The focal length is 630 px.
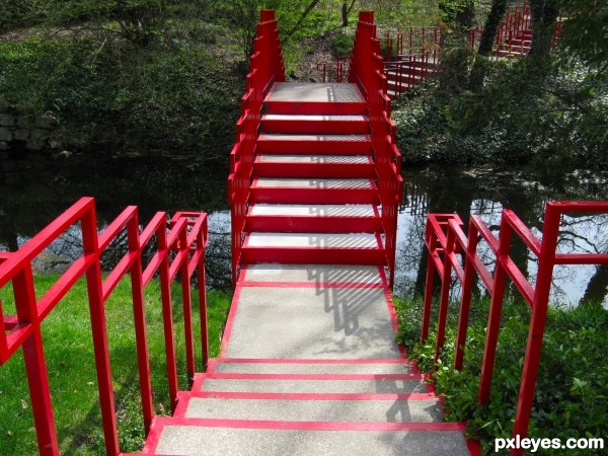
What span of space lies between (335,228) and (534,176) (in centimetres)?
860

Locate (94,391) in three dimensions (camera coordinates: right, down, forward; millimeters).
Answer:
(-1412, 1104, 4254)

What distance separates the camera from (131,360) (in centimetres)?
482

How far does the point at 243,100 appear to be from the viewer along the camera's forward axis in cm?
702

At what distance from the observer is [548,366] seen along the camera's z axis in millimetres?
3164

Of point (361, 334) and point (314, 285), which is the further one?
point (314, 285)

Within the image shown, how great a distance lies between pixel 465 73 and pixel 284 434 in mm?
15308

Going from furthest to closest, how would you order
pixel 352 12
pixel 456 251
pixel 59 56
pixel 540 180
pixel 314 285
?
pixel 352 12 → pixel 59 56 → pixel 540 180 → pixel 314 285 → pixel 456 251

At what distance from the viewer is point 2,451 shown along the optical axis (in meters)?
3.46

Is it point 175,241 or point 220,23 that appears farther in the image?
point 220,23

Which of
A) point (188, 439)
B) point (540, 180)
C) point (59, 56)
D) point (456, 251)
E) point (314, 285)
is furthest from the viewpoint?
point (59, 56)

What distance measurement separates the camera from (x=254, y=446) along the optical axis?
304 cm

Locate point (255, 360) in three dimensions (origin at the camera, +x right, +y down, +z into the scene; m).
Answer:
(-0.37, 1.02, 4.86)

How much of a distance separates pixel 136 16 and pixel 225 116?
11.0ft

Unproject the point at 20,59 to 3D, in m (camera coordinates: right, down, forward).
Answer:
(-7.56, -4.50, 16.83)

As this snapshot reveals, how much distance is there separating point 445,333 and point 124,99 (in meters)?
13.6

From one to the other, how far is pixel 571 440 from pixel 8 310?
5497 millimetres

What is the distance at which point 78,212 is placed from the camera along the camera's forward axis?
7.41 ft

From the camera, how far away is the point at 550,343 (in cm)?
333

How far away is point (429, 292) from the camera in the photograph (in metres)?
4.42

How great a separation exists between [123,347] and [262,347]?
1.12 m

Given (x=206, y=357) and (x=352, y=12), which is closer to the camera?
(x=206, y=357)

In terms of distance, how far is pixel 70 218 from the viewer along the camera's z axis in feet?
7.14
